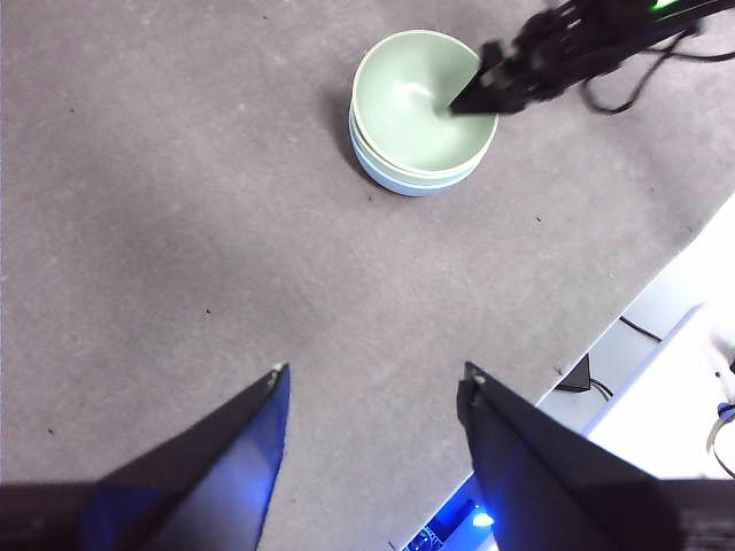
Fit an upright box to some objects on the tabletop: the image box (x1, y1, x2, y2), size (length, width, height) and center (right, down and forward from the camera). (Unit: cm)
1. light blue bowl: [349, 117, 477, 196], [12.6, 4.0, 4.3], [3.3, -9.9, 52.6] cm

